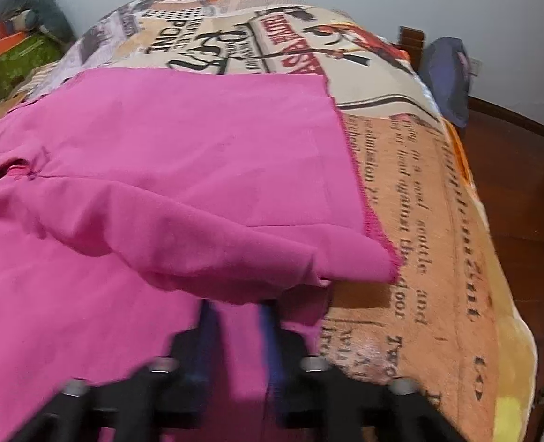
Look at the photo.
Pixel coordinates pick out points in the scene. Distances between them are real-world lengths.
From point (63,59) to point (227,43) it is 0.45 meters.
The camera sees point (227,43) at a depth of 0.34 meters.
Comparing point (127,171) with point (181,39), the nearer to the camera is point (127,171).
Along the camera's viewing axis, point (93,306) is 0.10 meters out.
In this image, the depth of point (212,230) is roughly 0.10 meters.
